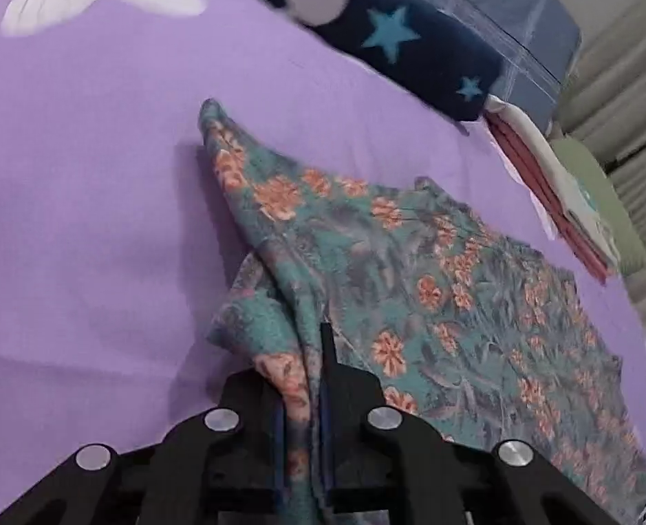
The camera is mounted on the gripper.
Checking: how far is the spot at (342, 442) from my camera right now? 7.8 centimeters
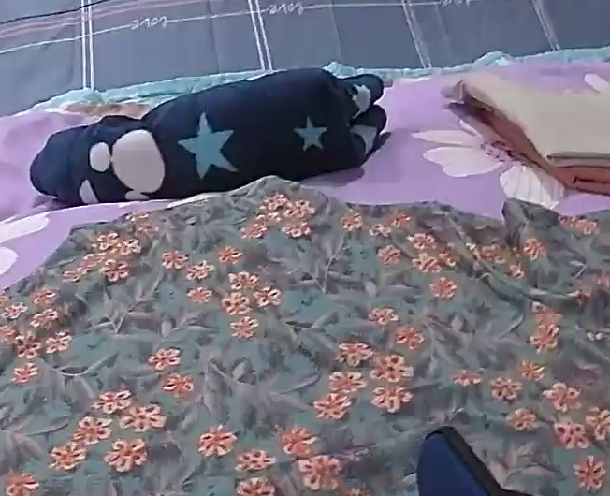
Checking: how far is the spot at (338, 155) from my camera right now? 49.4 centimeters
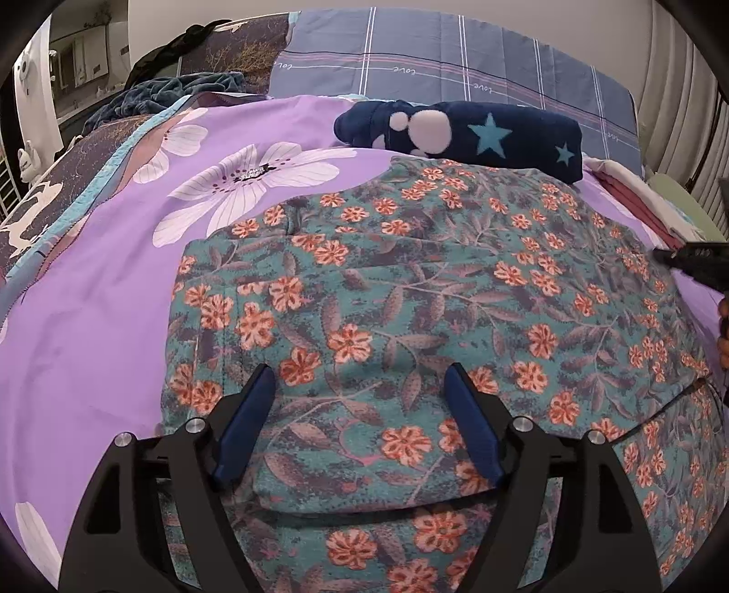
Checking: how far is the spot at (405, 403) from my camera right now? 10.3 centimeters
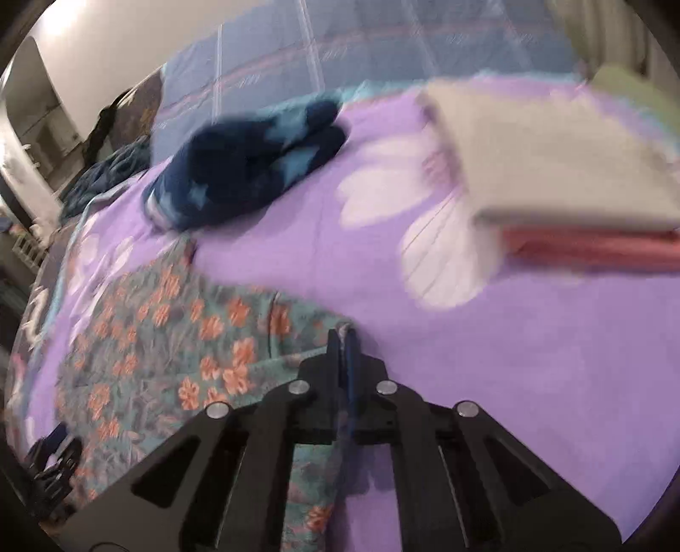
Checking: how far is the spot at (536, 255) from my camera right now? 11.0 centimeters
